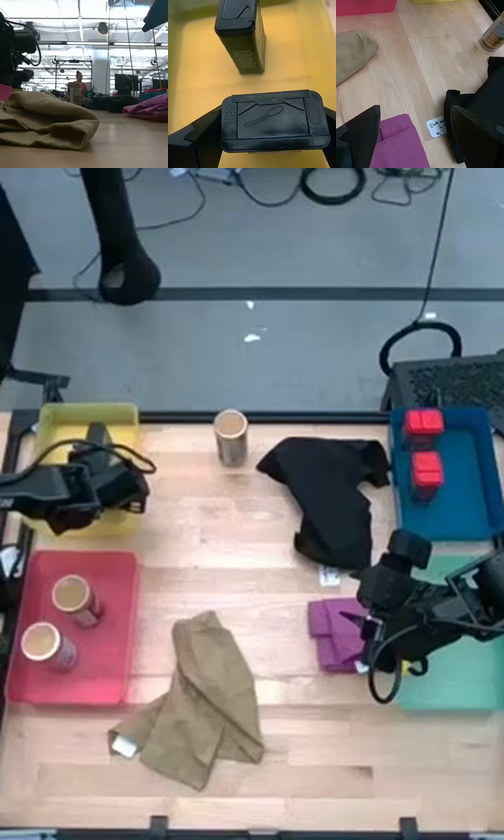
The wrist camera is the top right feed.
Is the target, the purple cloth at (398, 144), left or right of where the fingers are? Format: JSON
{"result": "left"}
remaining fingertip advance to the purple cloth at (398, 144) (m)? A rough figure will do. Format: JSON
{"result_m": 0.10}
